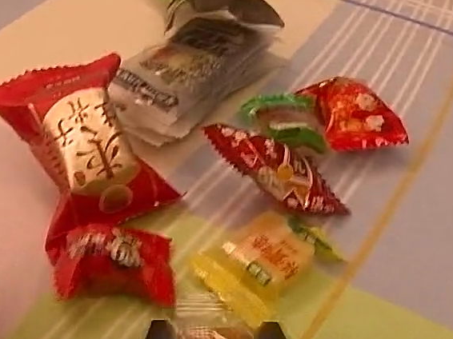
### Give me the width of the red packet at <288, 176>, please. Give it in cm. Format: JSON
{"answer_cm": 1.7}

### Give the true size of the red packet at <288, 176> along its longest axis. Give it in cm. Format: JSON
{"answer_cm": 5.0}

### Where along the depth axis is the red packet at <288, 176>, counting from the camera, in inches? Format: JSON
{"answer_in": 7.7}

